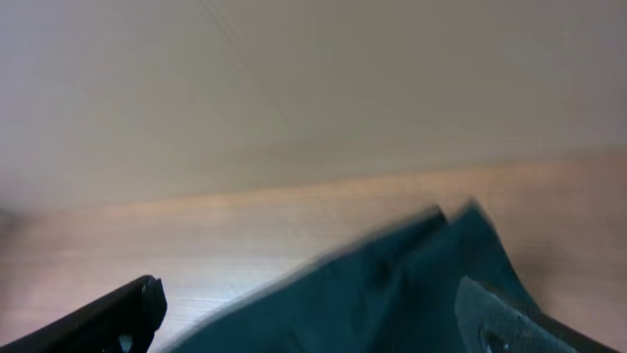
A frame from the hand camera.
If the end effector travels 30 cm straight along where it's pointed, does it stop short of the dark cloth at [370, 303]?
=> No.
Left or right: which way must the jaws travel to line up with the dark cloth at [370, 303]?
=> Right.
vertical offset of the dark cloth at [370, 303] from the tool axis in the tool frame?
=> 13.4 cm down.
